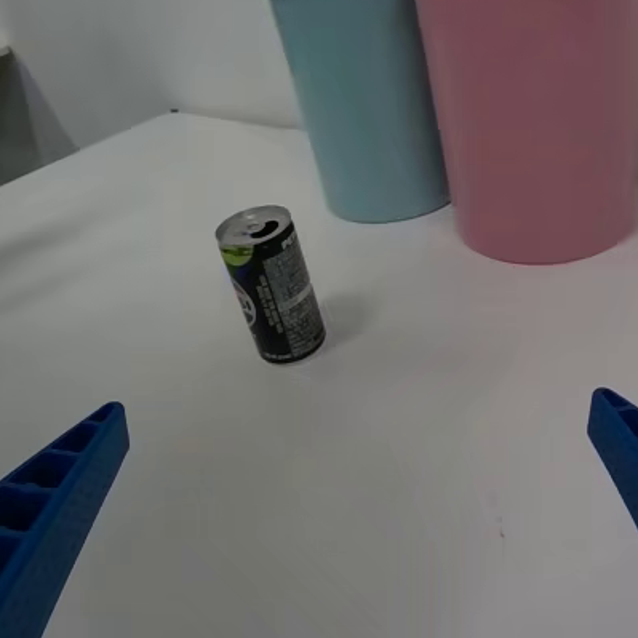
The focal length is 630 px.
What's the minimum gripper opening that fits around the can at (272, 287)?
4.9 cm.
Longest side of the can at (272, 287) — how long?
11.1 cm.
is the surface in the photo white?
yes, it's white
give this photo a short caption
drink can on a white tabletop
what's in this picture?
a small dark can stands on a white surface in front of a light blue container and a pink one, with blue gripper fingers at the sides.
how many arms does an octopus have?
an octopus has eight arms.
